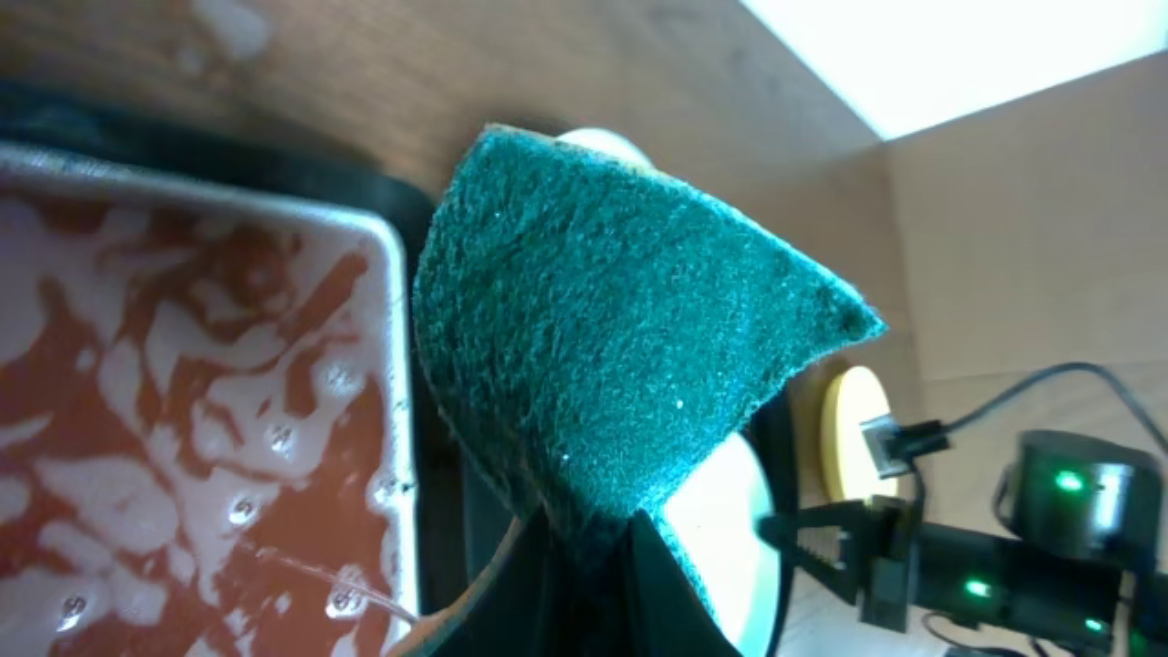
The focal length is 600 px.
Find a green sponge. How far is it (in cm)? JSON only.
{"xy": [623, 316], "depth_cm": 9.0}
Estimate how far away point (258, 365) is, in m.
0.217
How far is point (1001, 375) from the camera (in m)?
0.844
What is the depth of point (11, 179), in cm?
17.4
